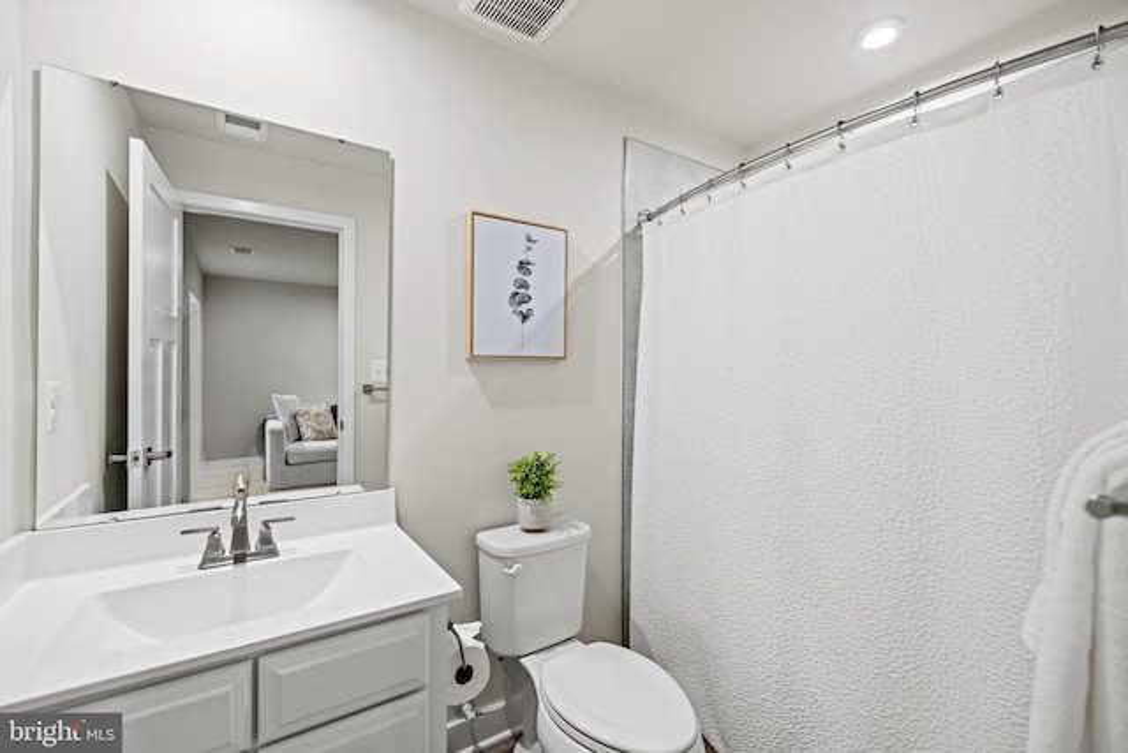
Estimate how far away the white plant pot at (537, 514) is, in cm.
168.3
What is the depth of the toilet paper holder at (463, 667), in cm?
143.2
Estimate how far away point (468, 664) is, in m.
1.43
